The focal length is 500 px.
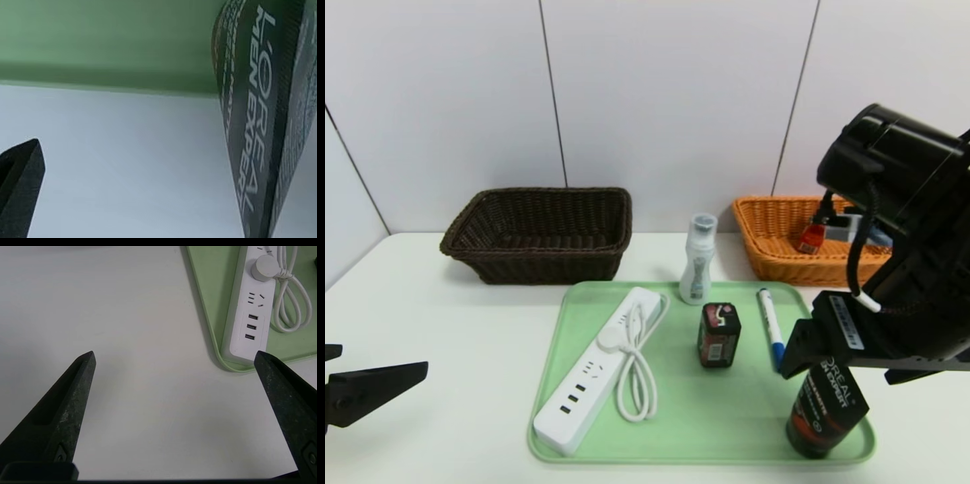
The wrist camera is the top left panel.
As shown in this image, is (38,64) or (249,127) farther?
(38,64)

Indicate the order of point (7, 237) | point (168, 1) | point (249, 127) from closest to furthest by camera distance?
1. point (7, 237)
2. point (249, 127)
3. point (168, 1)

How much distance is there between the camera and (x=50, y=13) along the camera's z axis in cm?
24.3

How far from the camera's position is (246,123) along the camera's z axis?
0.137 meters

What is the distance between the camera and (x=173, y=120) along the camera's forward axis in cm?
25.2

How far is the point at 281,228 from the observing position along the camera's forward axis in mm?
263

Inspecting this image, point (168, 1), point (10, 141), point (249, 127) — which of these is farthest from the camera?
point (10, 141)

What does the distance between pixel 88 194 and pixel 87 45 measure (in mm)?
82

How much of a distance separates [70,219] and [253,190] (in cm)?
17.7

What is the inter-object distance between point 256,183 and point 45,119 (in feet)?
0.531

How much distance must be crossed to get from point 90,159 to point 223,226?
0.080 meters

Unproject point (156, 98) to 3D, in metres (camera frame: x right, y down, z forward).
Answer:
(-0.001, -0.010, 0.251)

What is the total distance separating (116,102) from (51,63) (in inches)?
1.42

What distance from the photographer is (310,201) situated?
253 mm

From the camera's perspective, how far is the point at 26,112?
0.266 meters

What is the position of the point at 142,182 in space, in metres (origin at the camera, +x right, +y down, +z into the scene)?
(-0.008, 0.034, 0.268)

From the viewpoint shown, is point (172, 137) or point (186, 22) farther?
point (172, 137)

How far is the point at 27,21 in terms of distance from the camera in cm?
24.7

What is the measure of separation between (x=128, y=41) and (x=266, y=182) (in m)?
0.136

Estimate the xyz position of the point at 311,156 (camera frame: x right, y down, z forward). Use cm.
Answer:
(7.6, 1.8, 24.5)

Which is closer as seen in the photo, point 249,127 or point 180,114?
point 249,127

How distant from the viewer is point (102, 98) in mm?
255

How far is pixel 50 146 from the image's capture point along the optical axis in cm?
27.0
